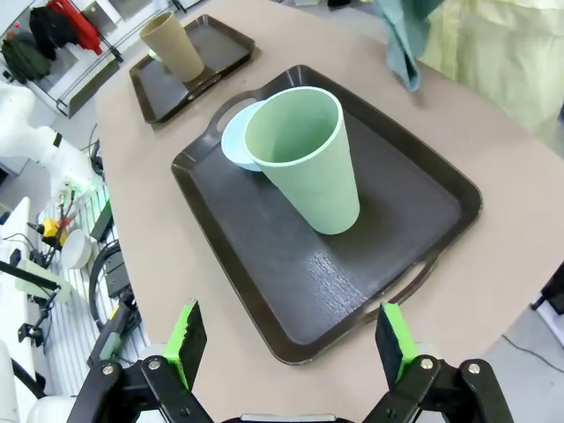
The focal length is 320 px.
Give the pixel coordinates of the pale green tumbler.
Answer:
[303, 159]

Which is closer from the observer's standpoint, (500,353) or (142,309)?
(142,309)

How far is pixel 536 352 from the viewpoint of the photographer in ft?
2.641

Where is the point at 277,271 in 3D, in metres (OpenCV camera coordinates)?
(-0.010, 0.063, 0.374)

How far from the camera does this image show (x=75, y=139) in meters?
2.761

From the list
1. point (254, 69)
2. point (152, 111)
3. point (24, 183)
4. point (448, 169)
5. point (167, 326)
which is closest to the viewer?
point (448, 169)

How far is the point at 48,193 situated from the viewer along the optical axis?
2.544m

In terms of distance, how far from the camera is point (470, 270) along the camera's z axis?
0.971 ft

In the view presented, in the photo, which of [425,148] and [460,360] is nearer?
[460,360]

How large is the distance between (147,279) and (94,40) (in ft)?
12.446

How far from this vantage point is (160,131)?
604 millimetres

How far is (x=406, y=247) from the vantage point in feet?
1.088

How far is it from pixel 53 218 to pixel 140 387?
3.609ft

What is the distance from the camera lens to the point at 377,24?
1.900 m

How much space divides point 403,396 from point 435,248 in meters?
0.260

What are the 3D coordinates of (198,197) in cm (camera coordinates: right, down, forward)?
(-12.9, -3.1, 46.2)

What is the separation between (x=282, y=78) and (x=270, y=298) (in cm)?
35.1

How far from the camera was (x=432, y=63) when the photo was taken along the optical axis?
465 millimetres
